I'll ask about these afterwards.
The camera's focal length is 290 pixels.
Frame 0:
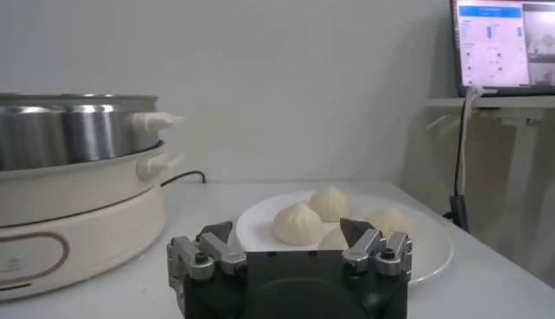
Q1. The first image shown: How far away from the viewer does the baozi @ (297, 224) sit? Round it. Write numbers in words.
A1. forty-three centimetres

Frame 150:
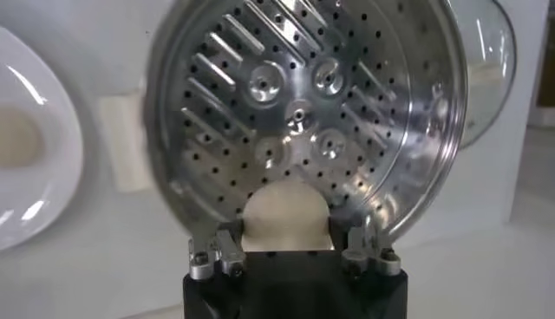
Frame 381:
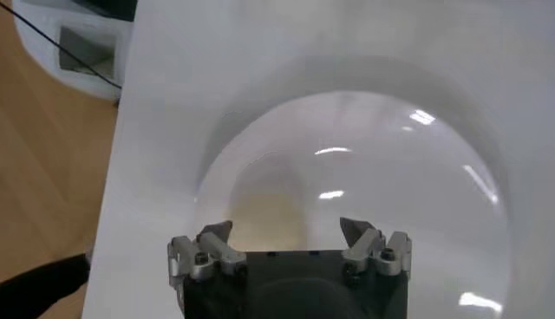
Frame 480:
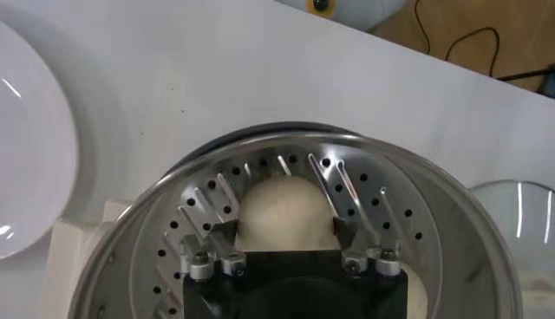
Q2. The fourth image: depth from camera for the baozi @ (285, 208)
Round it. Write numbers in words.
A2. twenty-three centimetres

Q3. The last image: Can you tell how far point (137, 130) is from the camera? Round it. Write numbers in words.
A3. thirty-six centimetres

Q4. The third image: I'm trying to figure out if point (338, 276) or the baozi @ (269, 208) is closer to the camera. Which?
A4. point (338, 276)

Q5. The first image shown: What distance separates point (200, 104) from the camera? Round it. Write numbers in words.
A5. seventy-three centimetres

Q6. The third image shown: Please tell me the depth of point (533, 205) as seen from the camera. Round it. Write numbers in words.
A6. thirty centimetres

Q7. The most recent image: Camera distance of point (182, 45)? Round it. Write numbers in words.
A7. thirty-five centimetres

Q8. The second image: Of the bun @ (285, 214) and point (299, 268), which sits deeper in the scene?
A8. the bun @ (285, 214)

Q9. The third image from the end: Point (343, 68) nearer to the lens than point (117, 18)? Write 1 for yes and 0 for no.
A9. 1

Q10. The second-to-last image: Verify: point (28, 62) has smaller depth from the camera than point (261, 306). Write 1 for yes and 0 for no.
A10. 0

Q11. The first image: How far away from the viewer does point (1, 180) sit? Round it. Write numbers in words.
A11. twenty-eight centimetres

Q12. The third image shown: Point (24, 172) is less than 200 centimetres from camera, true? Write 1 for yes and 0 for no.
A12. 1

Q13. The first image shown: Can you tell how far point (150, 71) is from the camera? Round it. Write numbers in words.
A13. seventy centimetres

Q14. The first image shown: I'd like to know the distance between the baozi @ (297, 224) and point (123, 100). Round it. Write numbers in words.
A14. twenty-nine centimetres

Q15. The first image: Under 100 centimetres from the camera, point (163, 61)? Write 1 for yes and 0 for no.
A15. 1

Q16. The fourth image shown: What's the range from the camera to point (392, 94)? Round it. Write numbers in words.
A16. thirty-eight centimetres

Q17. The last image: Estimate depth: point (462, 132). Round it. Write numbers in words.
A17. forty centimetres

